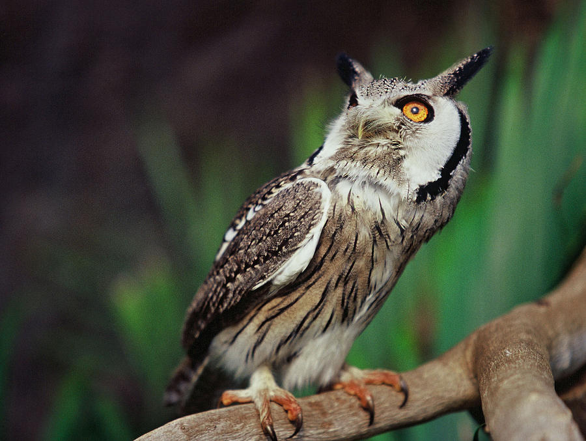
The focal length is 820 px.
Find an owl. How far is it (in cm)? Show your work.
Position in the image: (328, 246)
Edges: (204, 409), (488, 47)
Span in the image = √((488 - 204)² + (409 - 47)²) = 460 px
True span ≈ 22.0 cm
Depth = focal length × true span / span in the image = 820 × 22.0 / 460 = 39.2 cm
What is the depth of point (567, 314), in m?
0.474
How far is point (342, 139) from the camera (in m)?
0.379
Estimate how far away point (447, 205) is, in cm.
38.4
